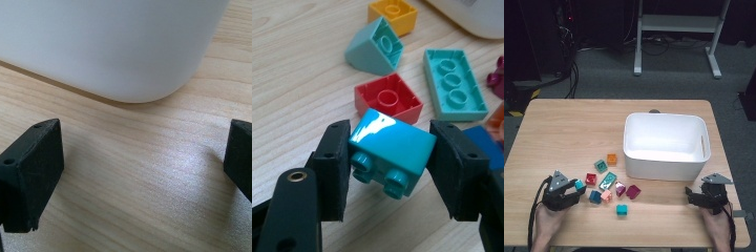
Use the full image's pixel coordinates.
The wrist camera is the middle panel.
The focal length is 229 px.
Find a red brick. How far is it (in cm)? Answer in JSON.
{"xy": [386, 98], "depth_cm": 14.7}
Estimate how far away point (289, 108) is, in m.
0.16
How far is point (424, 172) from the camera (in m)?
0.14
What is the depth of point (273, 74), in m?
0.18
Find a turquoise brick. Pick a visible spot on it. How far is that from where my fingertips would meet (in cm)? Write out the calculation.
Where the fingertips would meet: pixel (387, 141), depth ≈ 11.4 cm
Turquoise brick: pixel (392, 150), depth ≈ 8.3 cm
Ahead = object depth - fingertip depth = 8.3 - 11.4 = -3.1 cm
Right of the fingertips ≈ -0.1 cm
Down from the fingertips ≈ 0.1 cm
Distance = √(ahead² + right² + down²) = √((-3.1)² + (-0.1)² + 0.1²) = 3.1 cm
